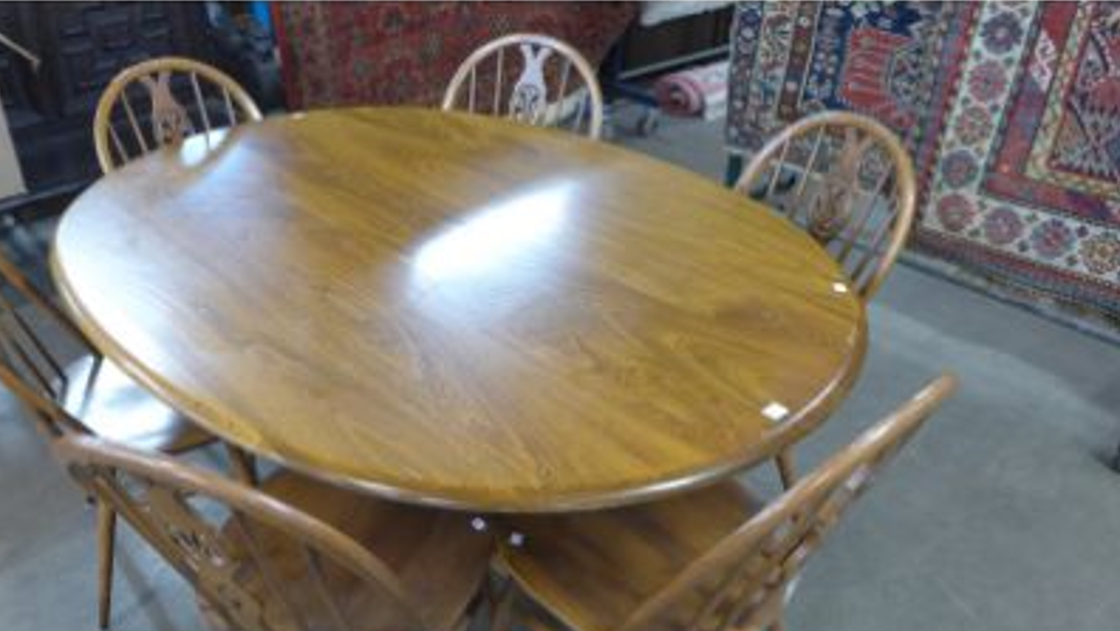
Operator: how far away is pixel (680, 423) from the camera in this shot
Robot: 132.6 cm
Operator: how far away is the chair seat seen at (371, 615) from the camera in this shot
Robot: 145.0 cm
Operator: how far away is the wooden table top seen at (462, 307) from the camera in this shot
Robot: 153.7 cm
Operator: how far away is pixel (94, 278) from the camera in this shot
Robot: 159.6 cm
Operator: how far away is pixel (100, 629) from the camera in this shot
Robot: 187.3 cm
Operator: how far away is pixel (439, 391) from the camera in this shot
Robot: 138.5 cm
